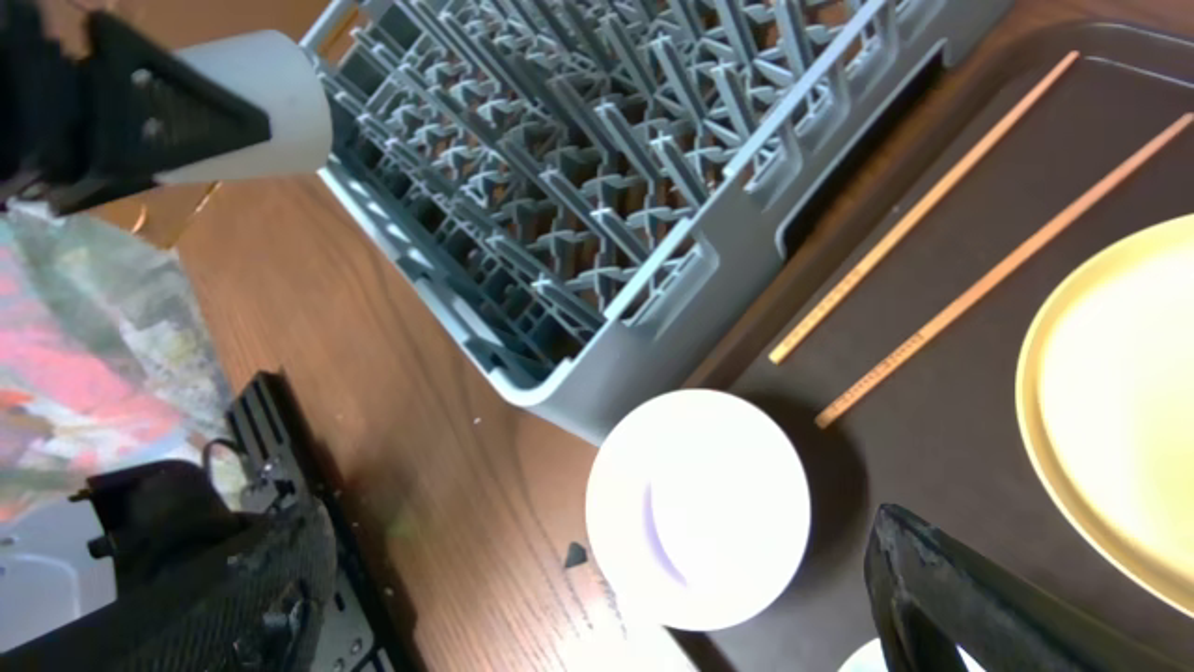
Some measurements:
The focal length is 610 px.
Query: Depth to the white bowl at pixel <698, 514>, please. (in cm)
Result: It's 34.9 centimetres away.
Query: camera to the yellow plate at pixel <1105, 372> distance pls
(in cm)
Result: Roughly 28.1 centimetres from the viewpoint.
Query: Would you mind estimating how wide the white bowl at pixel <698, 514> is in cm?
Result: Best guess: 12.1 centimetres.
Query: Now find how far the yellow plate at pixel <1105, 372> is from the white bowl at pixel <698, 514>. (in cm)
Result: ~21.0 centimetres
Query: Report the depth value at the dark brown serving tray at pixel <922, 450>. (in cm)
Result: Its depth is about 30.9 centimetres.
